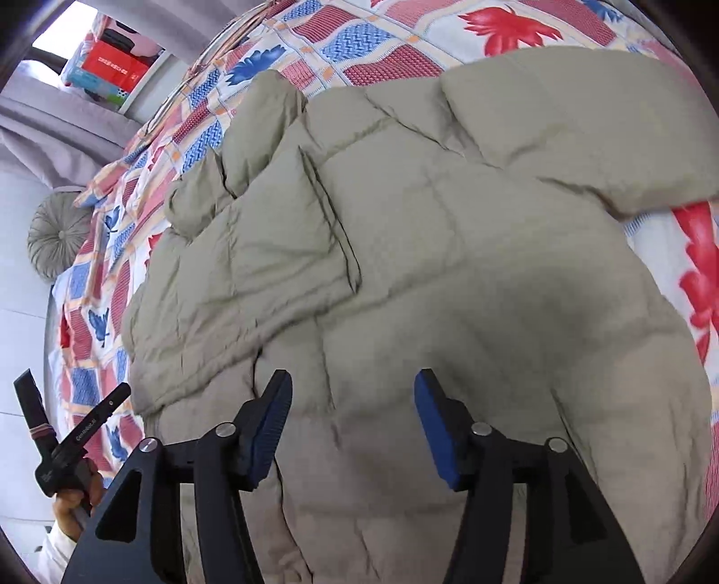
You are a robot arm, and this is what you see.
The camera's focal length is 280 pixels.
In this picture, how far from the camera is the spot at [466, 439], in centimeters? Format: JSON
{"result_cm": 7.2}
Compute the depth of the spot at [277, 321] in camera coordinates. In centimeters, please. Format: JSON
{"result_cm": 19.0}
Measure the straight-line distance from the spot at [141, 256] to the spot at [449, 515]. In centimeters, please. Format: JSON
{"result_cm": 56.2}
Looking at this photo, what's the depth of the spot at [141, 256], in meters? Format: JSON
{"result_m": 0.397}
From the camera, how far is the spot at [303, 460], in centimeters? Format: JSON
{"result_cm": 15.2}
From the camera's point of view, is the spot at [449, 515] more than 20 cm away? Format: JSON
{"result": false}
